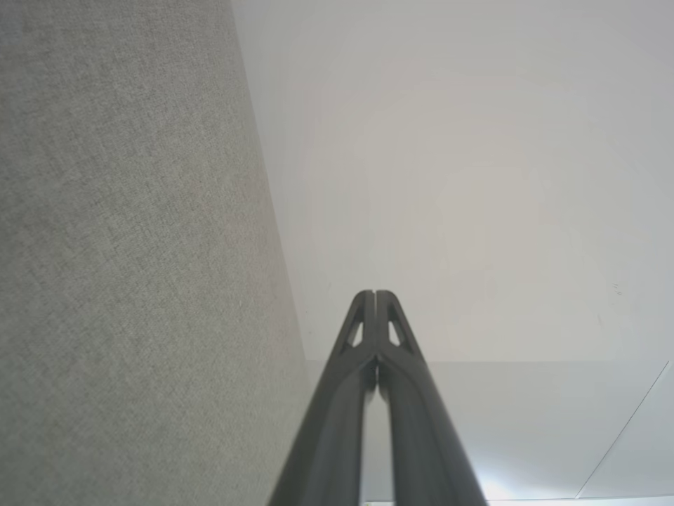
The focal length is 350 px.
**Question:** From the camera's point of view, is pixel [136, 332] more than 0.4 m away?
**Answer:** No.

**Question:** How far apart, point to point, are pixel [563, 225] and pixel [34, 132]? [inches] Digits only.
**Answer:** 18.5

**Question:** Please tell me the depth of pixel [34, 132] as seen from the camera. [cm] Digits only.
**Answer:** 14.3

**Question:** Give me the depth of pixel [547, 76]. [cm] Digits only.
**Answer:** 31.2

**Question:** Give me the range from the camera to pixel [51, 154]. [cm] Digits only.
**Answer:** 15.0

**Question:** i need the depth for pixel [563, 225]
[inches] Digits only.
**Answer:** 15.5

